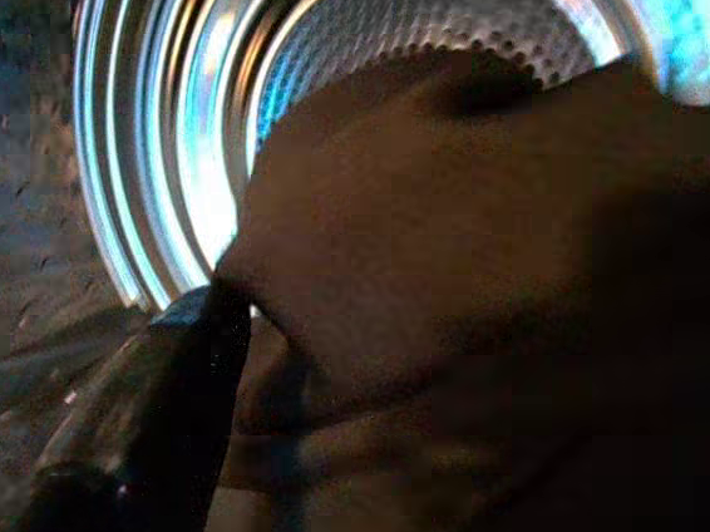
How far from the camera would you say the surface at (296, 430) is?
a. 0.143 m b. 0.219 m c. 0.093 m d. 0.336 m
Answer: c
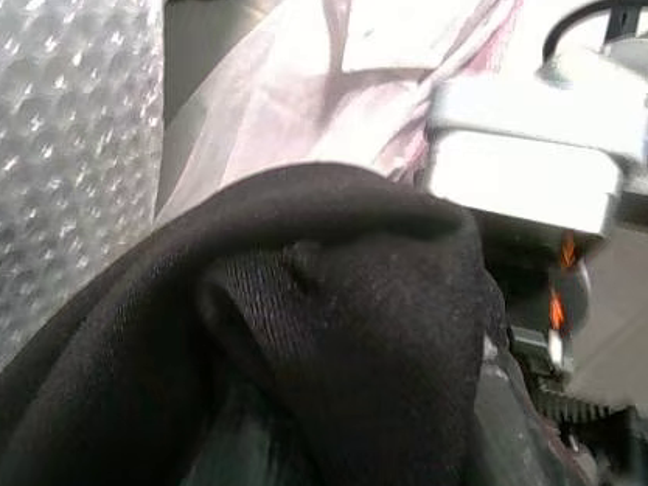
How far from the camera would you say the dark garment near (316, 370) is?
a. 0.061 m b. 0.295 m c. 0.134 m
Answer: a
